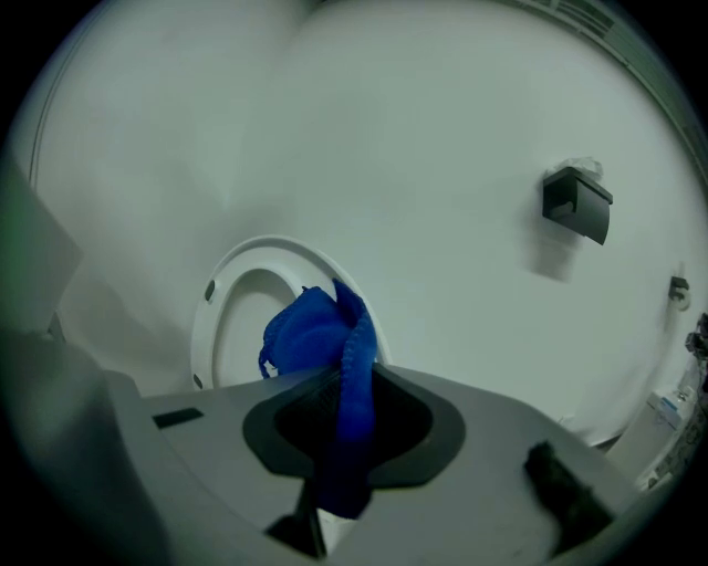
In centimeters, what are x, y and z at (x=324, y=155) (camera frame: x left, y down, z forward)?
(9.1, -36.9, 41.3)

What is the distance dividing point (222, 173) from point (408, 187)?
0.706 meters

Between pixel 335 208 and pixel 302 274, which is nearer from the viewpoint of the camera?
pixel 302 274

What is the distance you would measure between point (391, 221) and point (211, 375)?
48.3 cm

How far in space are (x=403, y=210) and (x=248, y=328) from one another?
1.269 feet

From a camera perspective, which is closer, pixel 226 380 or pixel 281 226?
pixel 226 380

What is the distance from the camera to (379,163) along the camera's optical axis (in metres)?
0.369

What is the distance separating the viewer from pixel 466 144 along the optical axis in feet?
0.955

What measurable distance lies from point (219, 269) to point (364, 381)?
0.259 metres

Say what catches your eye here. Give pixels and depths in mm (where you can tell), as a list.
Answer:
- seat ring [216,322]
- dark box [575,205]
- cloth [322,333]: 111 mm

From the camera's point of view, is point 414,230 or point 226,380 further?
point 414,230

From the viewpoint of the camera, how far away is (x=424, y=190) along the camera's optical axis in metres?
0.344

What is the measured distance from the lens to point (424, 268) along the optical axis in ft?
1.199

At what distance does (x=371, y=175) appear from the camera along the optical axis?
1.248 feet

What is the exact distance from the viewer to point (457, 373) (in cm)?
35.8

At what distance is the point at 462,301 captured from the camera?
34.3 centimetres

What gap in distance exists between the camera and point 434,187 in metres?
0.335

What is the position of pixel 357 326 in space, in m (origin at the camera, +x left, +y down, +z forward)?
(-0.001, 0.028, 0.103)
